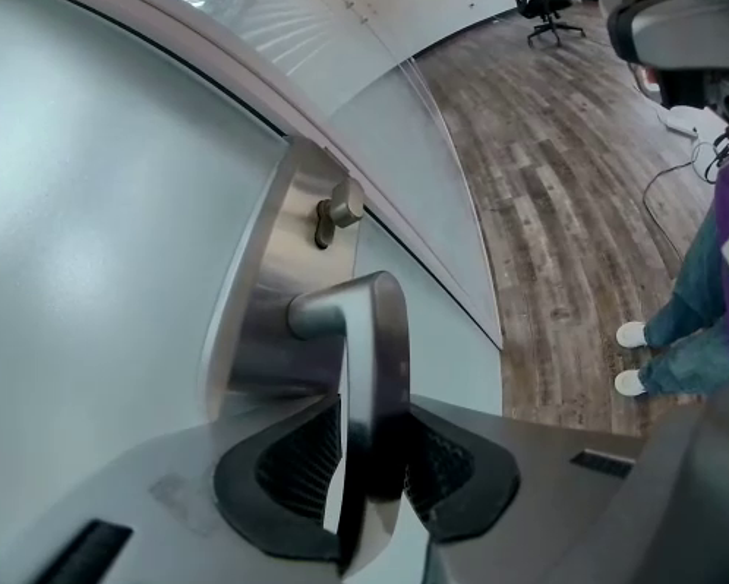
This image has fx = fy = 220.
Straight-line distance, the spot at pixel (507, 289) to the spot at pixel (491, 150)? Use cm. 83.4
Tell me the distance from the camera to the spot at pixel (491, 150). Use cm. 94.9
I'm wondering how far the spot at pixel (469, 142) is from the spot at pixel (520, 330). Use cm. 114.9
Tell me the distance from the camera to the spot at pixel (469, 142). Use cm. 109.4
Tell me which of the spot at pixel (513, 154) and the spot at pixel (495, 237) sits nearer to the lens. spot at pixel (495, 237)
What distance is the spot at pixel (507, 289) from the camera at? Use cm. 61.5
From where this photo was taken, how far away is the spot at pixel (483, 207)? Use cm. 82.0
